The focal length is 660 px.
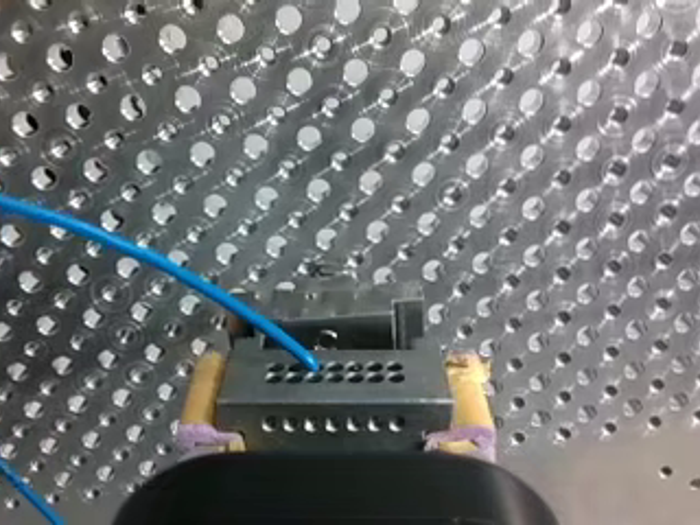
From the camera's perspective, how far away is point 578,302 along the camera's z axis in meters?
0.272

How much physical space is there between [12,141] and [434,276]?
165 millimetres

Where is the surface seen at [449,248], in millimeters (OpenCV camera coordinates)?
(39, -6, 260)

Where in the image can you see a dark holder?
(333, 307)

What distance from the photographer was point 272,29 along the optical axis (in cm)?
22.6

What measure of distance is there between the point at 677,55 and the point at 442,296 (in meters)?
0.119

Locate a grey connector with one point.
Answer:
(333,405)

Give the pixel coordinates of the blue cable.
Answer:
[97, 232]

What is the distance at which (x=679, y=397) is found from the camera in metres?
0.294

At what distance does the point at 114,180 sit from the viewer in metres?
0.243

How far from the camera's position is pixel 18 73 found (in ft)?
0.743

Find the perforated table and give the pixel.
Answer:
(539, 154)

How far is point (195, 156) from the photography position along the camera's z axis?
0.790 ft

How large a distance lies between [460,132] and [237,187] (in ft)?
0.278

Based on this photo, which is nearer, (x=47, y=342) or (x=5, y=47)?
(x=5, y=47)

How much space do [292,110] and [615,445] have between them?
0.207 meters

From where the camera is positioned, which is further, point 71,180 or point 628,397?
point 628,397

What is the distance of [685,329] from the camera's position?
279 mm

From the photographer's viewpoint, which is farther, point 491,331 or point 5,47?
point 491,331

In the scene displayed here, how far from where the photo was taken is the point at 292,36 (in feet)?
0.744

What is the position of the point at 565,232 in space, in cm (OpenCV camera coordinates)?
(8.4, -1.1, 26.0)
